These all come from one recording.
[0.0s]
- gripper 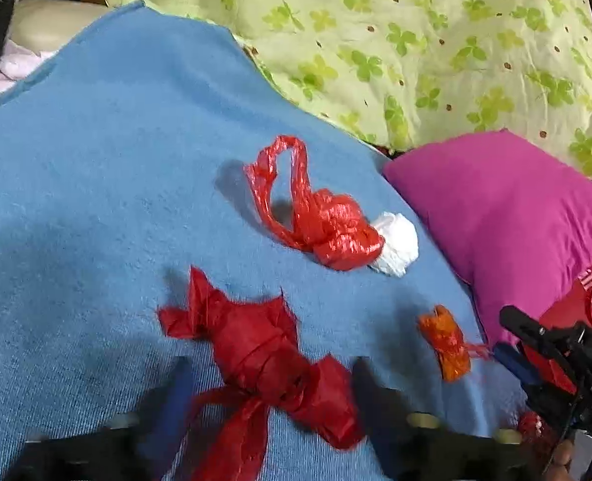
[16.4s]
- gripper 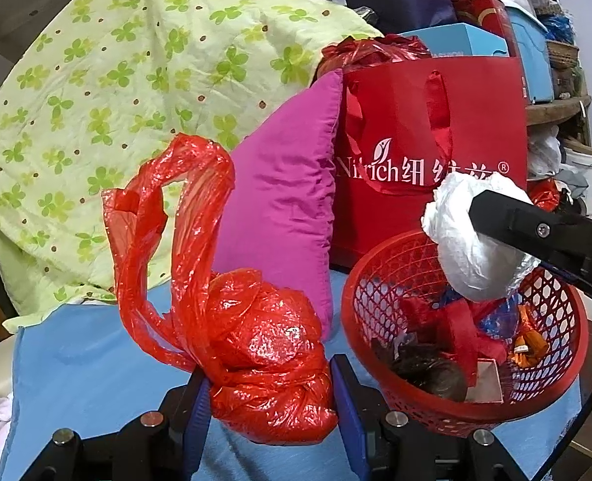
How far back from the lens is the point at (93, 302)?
About 26.0 in from the camera.

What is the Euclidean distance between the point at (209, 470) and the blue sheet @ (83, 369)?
That's roughly 16.7 in.

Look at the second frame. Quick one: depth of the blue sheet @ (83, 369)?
Looks like 18.9 in.

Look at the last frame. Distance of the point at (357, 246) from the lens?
I'd estimate 19.4 in.

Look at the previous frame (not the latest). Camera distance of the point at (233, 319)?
It's 5.6 in away.

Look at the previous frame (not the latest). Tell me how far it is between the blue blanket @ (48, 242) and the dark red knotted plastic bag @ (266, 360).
I'd say 5.8 in.

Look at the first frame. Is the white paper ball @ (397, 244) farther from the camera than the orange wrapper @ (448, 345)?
Yes

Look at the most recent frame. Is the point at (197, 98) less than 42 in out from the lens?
Yes

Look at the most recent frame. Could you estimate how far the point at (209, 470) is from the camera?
The camera is 9.9 in from the point at (209, 470).

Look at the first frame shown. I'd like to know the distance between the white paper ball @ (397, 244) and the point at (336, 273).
Looks like 2.7 in.

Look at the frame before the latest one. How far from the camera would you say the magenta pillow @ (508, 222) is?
Roughly 13.4 in.

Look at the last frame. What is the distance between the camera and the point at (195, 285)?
Around 3.2 in.

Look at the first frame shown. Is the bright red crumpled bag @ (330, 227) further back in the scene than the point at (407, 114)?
No

